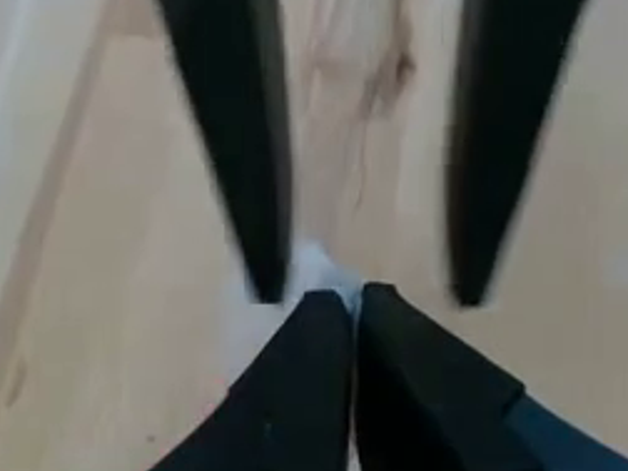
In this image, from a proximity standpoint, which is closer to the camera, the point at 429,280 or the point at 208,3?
the point at 208,3

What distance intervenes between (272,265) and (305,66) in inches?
8.10

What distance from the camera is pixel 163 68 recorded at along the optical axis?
31.7 centimetres

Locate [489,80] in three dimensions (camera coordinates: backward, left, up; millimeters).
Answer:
(-97, -21, 18)

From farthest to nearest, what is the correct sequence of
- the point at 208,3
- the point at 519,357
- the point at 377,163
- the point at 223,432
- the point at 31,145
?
the point at 31,145 > the point at 377,163 > the point at 519,357 > the point at 208,3 > the point at 223,432

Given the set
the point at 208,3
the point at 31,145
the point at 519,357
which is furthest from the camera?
the point at 31,145

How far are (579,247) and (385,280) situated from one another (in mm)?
61

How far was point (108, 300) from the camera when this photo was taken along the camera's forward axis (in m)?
0.29

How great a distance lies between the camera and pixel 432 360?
0.08 m

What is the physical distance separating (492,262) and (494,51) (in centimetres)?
2.7

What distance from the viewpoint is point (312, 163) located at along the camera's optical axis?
288 millimetres

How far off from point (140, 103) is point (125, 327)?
0.09m

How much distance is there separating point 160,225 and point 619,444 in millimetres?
166

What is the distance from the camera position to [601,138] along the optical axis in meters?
0.27

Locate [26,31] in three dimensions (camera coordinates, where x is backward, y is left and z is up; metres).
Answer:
(-0.342, 0.127, 0.090)

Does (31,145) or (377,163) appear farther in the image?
(31,145)

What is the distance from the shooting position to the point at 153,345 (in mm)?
282

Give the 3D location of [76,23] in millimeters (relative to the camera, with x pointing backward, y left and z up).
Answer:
(-336, 103, 91)

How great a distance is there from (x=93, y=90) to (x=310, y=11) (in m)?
0.09

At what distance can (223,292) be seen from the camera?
11.09 inches

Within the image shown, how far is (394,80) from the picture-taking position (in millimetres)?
290

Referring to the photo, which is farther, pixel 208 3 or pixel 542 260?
pixel 542 260

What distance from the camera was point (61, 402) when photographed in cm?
28.4
